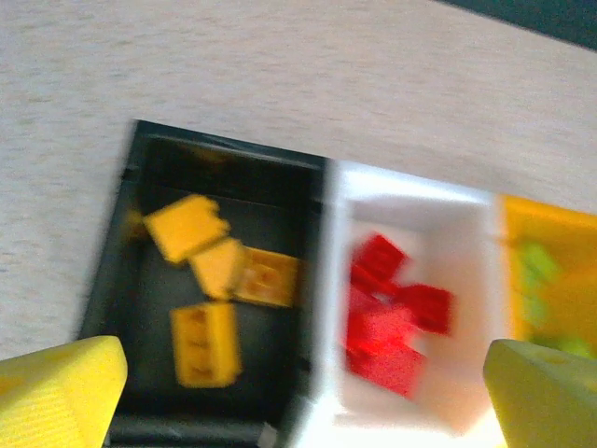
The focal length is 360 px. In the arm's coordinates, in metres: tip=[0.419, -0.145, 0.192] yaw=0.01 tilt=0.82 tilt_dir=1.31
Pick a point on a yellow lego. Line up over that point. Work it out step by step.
Yellow lego: at (203, 329)
Where the gripper would land: (236, 344)
Gap right in the picture ≈ -0.023 m
Gap up in the picture ≈ 0.010 m
Picture right, in the arm's axes = (cos(yaw), sin(yaw)) = (cos(0.01), sin(0.01)) = (1.000, 0.010)
Picture up, in the arm's axes = (-sin(yaw), cos(yaw)) = (-0.010, 1.000)
Move = gap right · picture right + gap up · picture up = -0.023 · (1.000, 0.010) + 0.010 · (-0.010, 1.000) = (-0.023, 0.010) m
Goal = tip + move = (0.419, -0.145) + (-0.023, 0.010) = (0.396, -0.135) m
Length of the move = √((-0.023)² + 0.010²) = 0.025 m
Already lined up (within 0.02 m)? 0.025 ≥ 0.02, so no
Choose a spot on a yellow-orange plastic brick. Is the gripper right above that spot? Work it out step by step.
Yellow-orange plastic brick: at (185, 226)
Where the gripper would land: (236, 344)
Gap right in the picture ≈ -0.040 m
Gap up in the picture ≈ 0.074 m
Picture right, in the arm's axes = (cos(yaw), sin(yaw)) = (cos(0.01), sin(0.01)) = (1.000, 0.010)
Picture up, in the arm's axes = (-sin(yaw), cos(yaw)) = (-0.010, 1.000)
Move = gap right · picture right + gap up · picture up = -0.040 · (1.000, 0.010) + 0.074 · (-0.010, 1.000) = (-0.041, 0.074) m
Goal = tip + move = (0.419, -0.145) + (-0.041, 0.074) = (0.378, -0.071) m
Length of the move = √((-0.041)² + 0.074²) = 0.085 m
Lined up (within 0.02 m)? 0.085 ≥ 0.02, so no
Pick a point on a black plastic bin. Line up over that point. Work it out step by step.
Black plastic bin: at (266, 189)
Where the gripper would land: (236, 344)
Gap right in the picture ≈ 0.012 m
Gap up in the picture ≈ 0.105 m
Picture right, in the arm's axes = (cos(yaw), sin(yaw)) = (cos(0.01), sin(0.01)) = (1.000, 0.010)
Picture up, in the arm's axes = (-sin(yaw), cos(yaw)) = (-0.010, 1.000)
Move = gap right · picture right + gap up · picture up = 0.012 · (1.000, 0.010) + 0.105 · (-0.010, 1.000) = (0.011, 0.105) m
Goal = tip + move = (0.419, -0.145) + (0.011, 0.105) = (0.430, -0.040) m
Length of the move = √(0.011² + 0.105²) = 0.106 m
Already lined up (within 0.02 m)? 0.106 ≥ 0.02, so no
